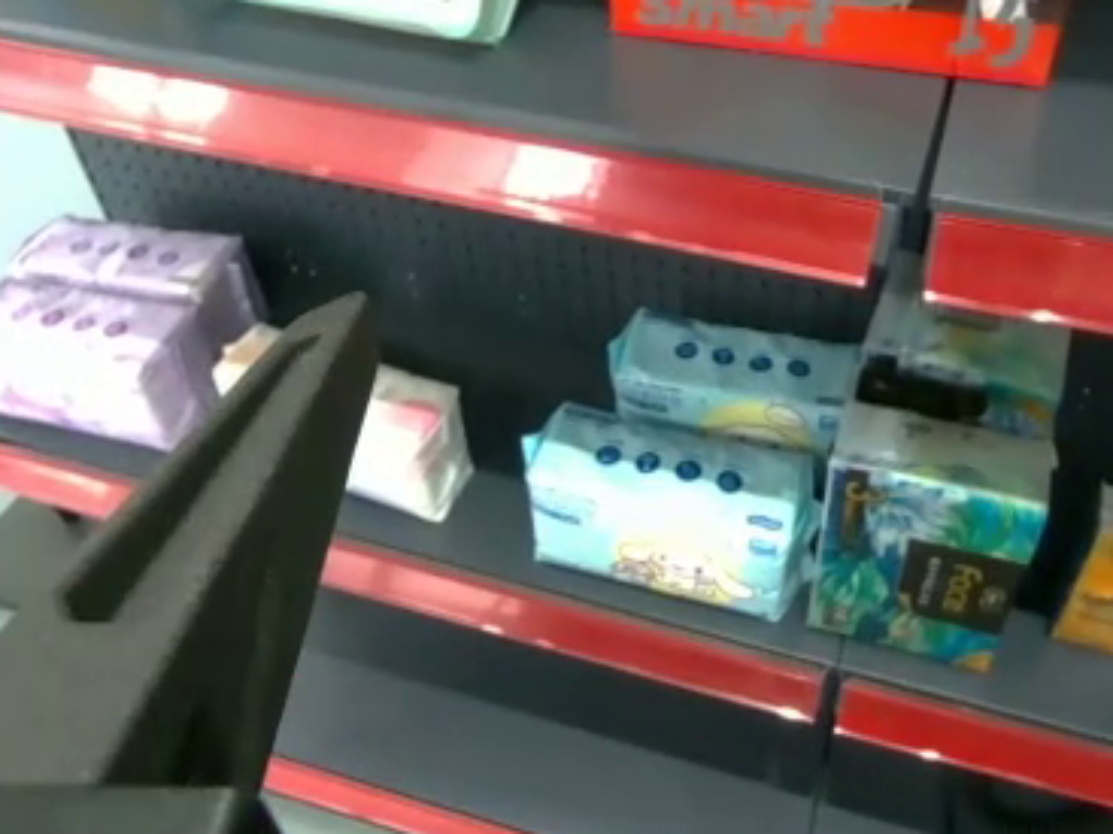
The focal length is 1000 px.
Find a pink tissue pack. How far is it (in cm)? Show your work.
Position in the image: (77, 356)
Edges: (67, 424), (87, 289)
Size in the image = √((87 - 67)² + (424 - 289)²) = 136 px
Physical size ≈ 11.1 cm
Depth = focal length · physical size / size in the image = 1000 · 11.1 / 136 = 81.6 cm
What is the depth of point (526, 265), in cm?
86.3
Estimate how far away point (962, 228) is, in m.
0.433
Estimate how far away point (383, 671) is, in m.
1.078
